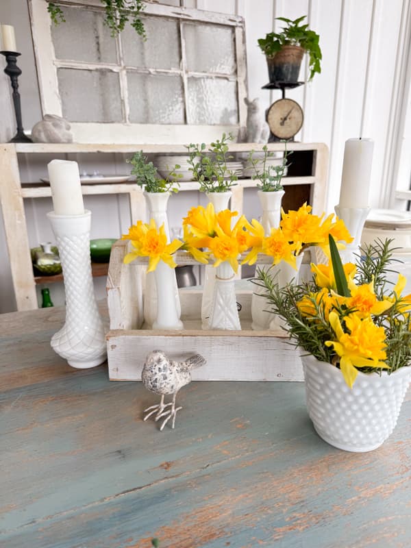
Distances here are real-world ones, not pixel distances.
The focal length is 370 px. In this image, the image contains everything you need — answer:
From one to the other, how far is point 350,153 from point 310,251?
0.22 meters

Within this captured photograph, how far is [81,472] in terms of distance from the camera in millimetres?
487

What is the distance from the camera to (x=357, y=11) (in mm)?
2342

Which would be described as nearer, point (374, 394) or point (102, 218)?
point (374, 394)

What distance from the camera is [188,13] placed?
1.82 metres

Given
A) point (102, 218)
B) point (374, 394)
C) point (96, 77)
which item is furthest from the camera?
point (102, 218)

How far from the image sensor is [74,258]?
2.27 feet

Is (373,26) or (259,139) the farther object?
(373,26)

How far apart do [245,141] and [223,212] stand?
1.55 metres

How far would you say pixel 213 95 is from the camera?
1951 millimetres

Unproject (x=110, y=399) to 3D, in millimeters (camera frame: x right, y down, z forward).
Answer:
(-161, 212, 633)

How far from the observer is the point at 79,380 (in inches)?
27.0

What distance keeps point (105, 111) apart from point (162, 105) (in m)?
0.29

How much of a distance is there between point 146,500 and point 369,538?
0.82 ft

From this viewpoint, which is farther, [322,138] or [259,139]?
[322,138]

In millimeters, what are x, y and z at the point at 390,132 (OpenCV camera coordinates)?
(1318, -1010, 2670)

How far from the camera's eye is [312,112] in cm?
238

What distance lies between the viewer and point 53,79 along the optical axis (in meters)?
1.63

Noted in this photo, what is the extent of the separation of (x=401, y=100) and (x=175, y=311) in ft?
8.81

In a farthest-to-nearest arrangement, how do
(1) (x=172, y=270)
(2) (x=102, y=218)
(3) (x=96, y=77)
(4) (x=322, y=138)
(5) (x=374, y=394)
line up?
(4) (x=322, y=138), (2) (x=102, y=218), (3) (x=96, y=77), (1) (x=172, y=270), (5) (x=374, y=394)

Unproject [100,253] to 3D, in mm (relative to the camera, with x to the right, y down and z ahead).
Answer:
(-523, -104, 1859)

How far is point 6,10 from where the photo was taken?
166 centimetres

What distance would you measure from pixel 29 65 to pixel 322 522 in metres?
2.05
